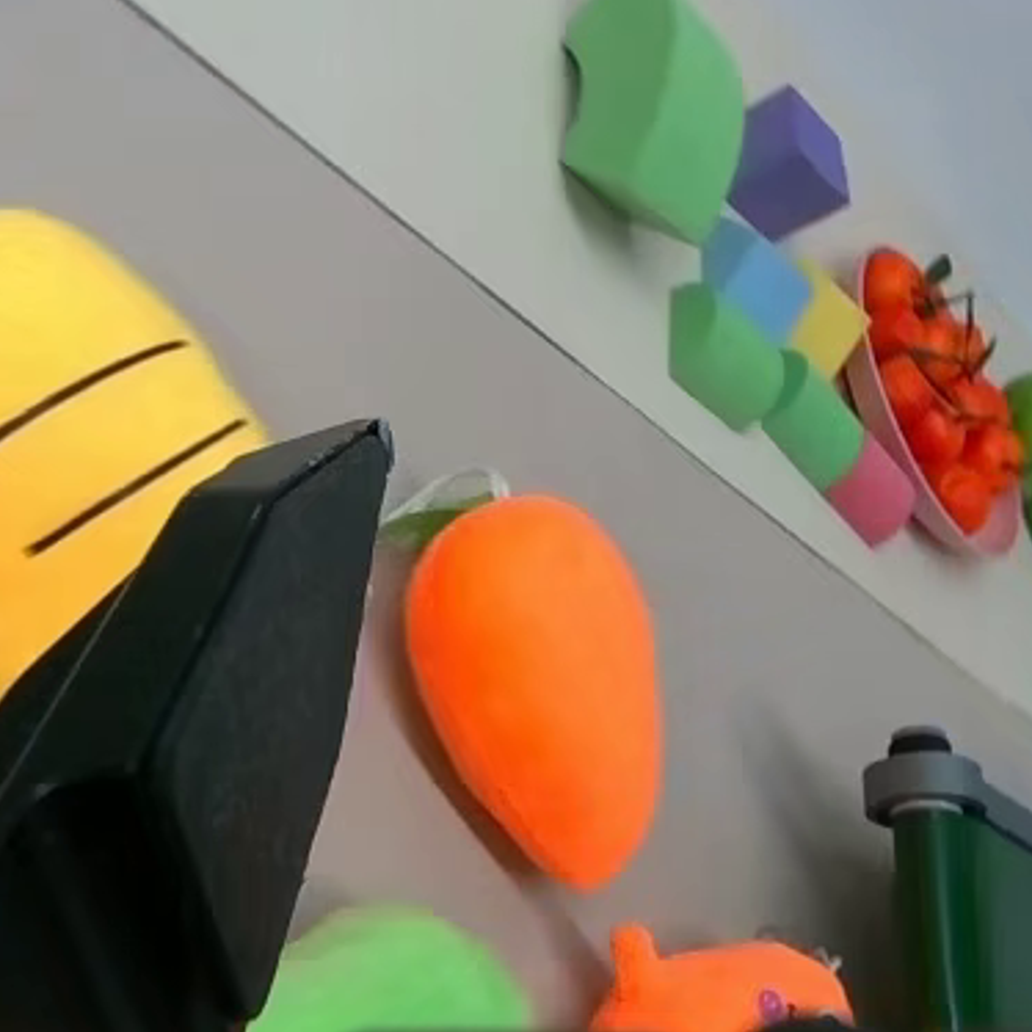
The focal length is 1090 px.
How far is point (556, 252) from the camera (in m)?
0.404
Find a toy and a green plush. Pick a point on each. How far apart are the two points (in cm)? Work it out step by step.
Toy: pixel (533, 663), depth: about 25.9 cm
Green plush: pixel (382, 967), depth: about 18.7 cm
Difference across the image: about 4.0 cm
Depth difference = 25.9 - 18.7 = 7.2 cm
Distance = sqrt(difference across the image^2 + depth difference^2) = sqrt(4.0^2 + 7.2^2) = 8.2 cm
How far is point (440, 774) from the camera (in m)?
0.263
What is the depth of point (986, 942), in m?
0.312
